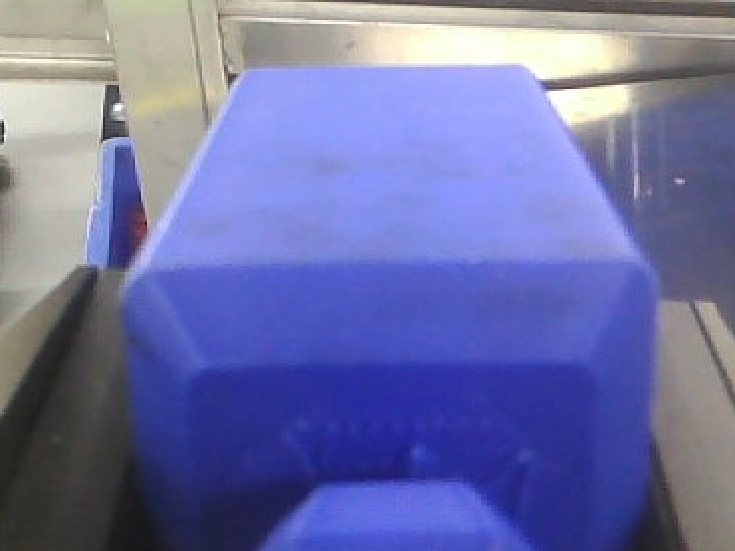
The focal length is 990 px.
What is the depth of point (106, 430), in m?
0.089
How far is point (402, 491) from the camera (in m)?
0.071
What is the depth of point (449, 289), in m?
0.076
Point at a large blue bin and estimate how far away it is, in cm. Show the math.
Location: (390, 285)
Edge pixels: (130, 362), (651, 362)
Apparent span = 651 - 130 = 521 px
True span ≈ 4.0 cm
Depth = focal length * true span / apparent span = 990 * 4.0 / 521 = 7.6 cm
